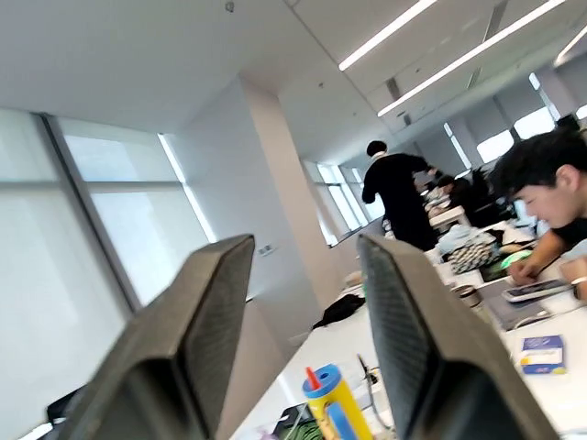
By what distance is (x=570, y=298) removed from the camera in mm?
732

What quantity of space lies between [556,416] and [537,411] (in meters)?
0.632

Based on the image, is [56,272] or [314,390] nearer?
[314,390]

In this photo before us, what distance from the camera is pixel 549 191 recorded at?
0.732m

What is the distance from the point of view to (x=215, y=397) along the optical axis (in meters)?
0.070

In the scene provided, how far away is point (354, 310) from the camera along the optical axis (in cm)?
150.4

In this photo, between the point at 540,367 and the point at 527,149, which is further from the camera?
the point at 527,149

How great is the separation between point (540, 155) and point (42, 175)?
263.8 centimetres

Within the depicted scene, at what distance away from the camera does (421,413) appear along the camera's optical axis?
0.190 ft

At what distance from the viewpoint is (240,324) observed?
0.087 meters

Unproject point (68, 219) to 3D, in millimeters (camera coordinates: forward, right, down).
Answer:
(1899, -1570, -93)

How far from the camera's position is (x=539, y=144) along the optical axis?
2.387 feet

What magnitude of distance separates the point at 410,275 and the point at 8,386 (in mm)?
2055

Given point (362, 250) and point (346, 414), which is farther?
point (346, 414)

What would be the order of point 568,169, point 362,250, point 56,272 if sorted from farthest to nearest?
point 56,272, point 568,169, point 362,250

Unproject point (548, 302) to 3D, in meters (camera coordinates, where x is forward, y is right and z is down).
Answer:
(0.760, 0.685, 0.189)

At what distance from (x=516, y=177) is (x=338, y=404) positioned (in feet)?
2.441

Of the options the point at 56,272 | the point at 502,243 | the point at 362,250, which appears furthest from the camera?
the point at 56,272

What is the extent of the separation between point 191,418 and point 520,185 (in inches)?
37.67

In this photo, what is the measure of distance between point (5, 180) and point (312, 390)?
7.409ft

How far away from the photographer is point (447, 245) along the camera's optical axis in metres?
1.543

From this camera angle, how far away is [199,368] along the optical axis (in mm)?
61

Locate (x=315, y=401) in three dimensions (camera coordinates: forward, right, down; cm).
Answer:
(50.3, 3.0, 30.4)
